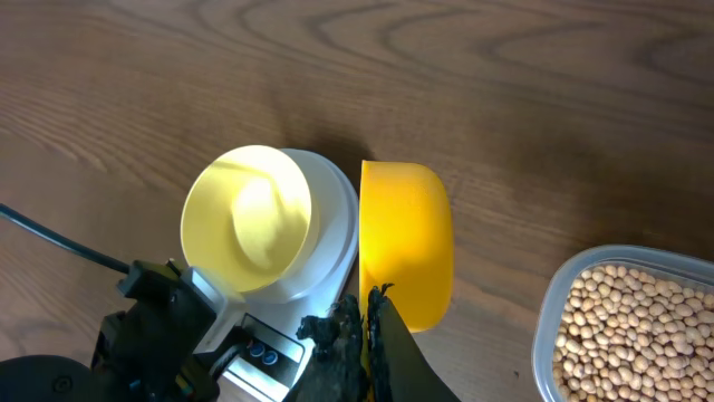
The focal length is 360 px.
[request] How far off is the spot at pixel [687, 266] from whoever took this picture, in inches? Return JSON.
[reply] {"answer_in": 8.4}
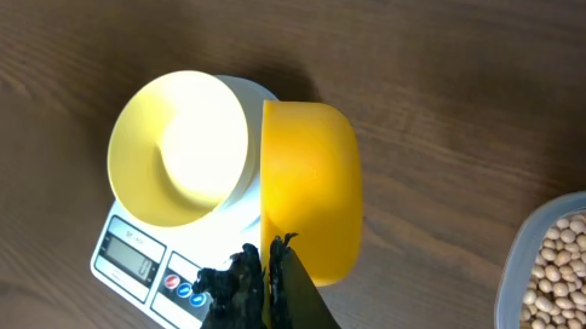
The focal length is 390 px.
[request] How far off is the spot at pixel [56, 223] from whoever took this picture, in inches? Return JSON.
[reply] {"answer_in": 15.7}
